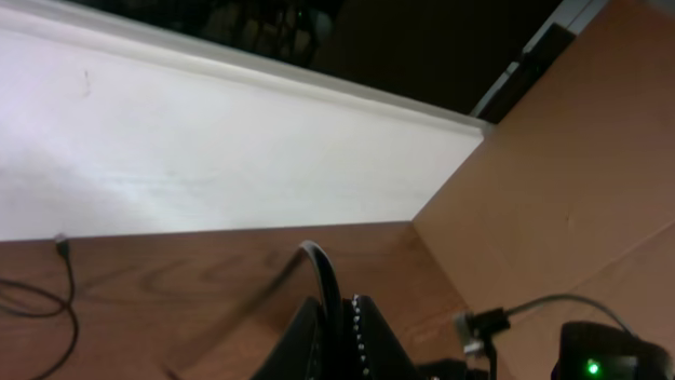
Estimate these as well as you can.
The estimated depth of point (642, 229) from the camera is 27.9 inches.
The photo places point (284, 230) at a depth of 33.6 inches.
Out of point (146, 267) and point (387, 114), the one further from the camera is point (387, 114).
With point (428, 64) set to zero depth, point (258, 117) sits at -15.3 inches.
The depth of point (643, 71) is 28.1 inches.
